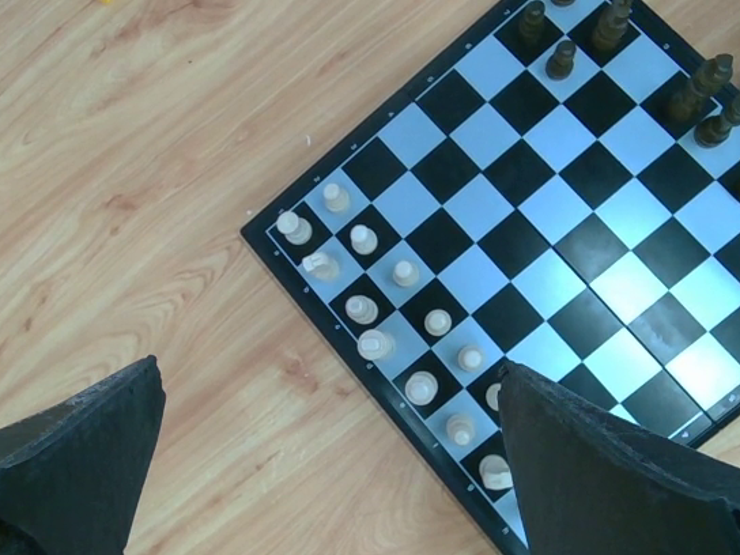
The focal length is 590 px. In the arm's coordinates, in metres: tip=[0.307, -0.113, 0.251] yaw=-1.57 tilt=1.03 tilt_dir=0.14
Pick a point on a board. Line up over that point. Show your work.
Board: pixel (615, 278)
Where the gripper would land: (407, 375)
Gap right in the picture ≈ 0.122 m
Gap up in the picture ≈ 0.060 m
Picture right, in the arm's axes = (cos(yaw), sin(yaw)) = (cos(-1.57), sin(-1.57)) = (0.001, -1.000)
Picture up, in the arm's axes = (-sin(yaw), cos(yaw)) = (1.000, 0.001)
Move = gap right * picture right + gap up * picture up = 0.122 * (0.001, -1.000) + 0.060 * (1.000, 0.001) = (0.060, -0.122) m
Target = tip + move = (0.307, -0.113) + (0.060, -0.122) = (0.367, -0.235) m
Distance to move = sqrt(0.060^2 + (-0.122)^2) = 0.136 m
Already lined up (within 0.02 m)? 0.136 >= 0.02, so no
